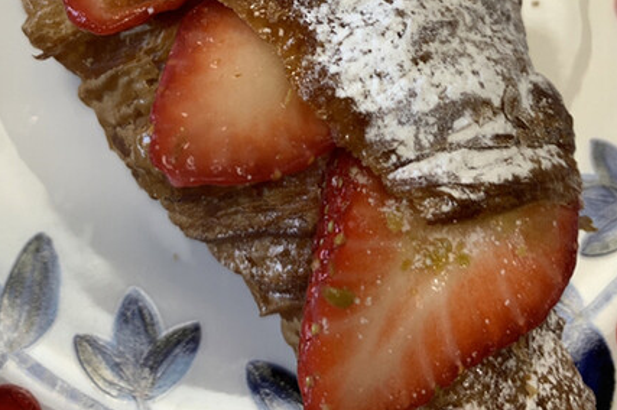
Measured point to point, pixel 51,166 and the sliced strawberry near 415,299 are 71 mm apart.
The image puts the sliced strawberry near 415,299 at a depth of 157 mm.
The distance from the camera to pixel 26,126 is 207 mm.
